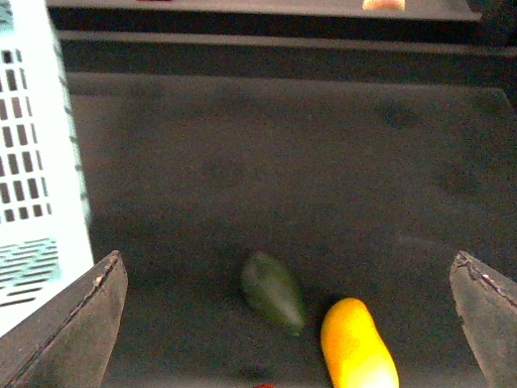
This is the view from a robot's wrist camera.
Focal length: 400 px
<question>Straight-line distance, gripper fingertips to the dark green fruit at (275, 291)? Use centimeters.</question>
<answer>33.9</answer>
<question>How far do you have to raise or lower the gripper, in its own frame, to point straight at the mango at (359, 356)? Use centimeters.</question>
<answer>27.0 down</answer>
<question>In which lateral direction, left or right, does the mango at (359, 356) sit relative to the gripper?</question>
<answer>right</answer>
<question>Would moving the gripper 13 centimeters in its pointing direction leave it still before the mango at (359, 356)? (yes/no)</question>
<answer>Yes.</answer>
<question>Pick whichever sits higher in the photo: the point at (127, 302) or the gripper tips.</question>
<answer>The gripper tips.</answer>
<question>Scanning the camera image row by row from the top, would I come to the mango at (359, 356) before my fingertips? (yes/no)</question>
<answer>No.</answer>
